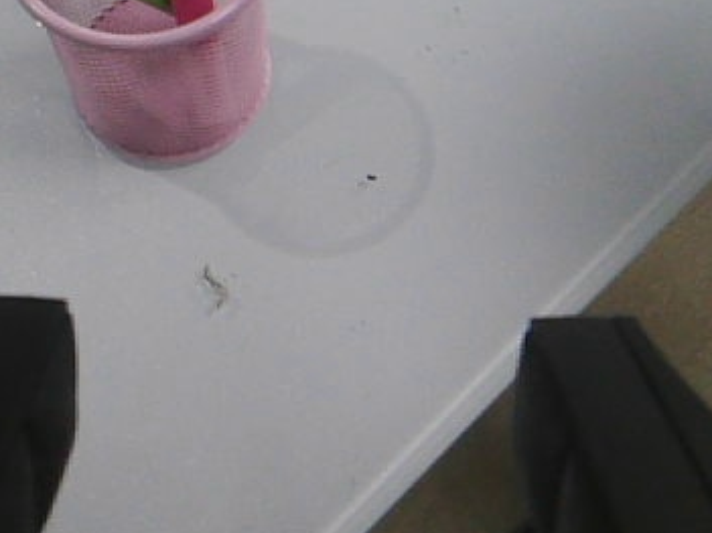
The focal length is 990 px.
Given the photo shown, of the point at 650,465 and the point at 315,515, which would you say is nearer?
the point at 650,465

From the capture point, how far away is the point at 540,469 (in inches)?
4.23

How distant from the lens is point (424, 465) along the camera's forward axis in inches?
14.31

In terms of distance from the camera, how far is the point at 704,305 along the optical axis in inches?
48.29

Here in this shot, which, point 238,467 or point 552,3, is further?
point 552,3

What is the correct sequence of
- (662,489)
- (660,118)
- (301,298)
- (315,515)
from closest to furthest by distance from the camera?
(662,489), (315,515), (301,298), (660,118)

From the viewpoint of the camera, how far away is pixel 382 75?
409mm

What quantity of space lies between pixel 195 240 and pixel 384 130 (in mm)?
88

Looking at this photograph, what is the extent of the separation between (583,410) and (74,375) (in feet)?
0.182

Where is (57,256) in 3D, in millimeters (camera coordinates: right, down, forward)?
(-114, -4, 378)

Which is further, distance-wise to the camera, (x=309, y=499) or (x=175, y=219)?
(x=175, y=219)

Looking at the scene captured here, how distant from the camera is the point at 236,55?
1.114ft

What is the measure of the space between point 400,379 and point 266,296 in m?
0.058

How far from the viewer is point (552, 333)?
0.109 meters

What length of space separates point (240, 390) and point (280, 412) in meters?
0.017

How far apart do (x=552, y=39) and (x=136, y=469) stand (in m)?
0.239

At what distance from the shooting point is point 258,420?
0.364m

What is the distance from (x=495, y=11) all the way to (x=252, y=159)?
12.5 centimetres

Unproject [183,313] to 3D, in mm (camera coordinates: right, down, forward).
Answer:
(-65, 17, 374)

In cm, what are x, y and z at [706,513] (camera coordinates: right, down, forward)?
(2.8, 1.9, 8.4)

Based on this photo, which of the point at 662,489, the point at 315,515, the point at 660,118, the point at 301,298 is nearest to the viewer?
the point at 662,489

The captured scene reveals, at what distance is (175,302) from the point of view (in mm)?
375

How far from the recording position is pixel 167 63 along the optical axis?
317 mm
